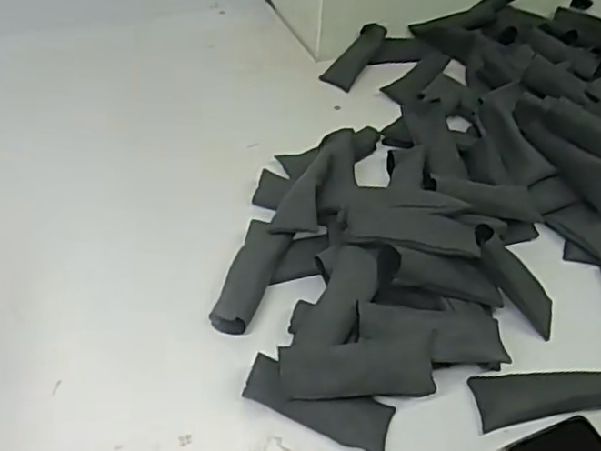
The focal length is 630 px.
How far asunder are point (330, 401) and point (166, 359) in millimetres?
129

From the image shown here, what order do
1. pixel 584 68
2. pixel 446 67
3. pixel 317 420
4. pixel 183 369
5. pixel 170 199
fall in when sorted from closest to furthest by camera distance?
pixel 317 420
pixel 183 369
pixel 170 199
pixel 584 68
pixel 446 67

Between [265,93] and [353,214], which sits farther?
[265,93]

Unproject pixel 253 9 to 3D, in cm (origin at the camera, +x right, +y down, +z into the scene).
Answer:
(-6.6, -30.3, 88.4)

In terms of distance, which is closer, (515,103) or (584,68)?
(515,103)

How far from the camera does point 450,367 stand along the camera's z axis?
48.3cm

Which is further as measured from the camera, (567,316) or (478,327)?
(567,316)

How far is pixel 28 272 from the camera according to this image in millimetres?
527

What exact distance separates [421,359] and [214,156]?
0.320 meters

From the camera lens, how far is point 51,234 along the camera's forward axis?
558 millimetres

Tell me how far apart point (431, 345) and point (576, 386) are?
120 millimetres

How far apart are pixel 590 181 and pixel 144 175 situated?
1.370ft

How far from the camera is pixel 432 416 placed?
45.3 cm

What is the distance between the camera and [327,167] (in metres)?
0.572

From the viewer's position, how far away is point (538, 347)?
1.635 ft

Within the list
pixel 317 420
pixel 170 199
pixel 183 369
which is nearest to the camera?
pixel 317 420

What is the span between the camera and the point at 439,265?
0.463 metres

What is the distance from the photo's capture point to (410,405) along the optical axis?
1.502ft

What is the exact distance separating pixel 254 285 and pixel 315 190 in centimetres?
10.0

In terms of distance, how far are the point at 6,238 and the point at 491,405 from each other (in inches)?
16.69

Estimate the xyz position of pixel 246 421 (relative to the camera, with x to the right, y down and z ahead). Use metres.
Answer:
(-0.038, 0.137, 0.441)

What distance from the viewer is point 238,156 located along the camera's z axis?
0.648m

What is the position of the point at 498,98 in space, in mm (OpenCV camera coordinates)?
(203, -130, 646)
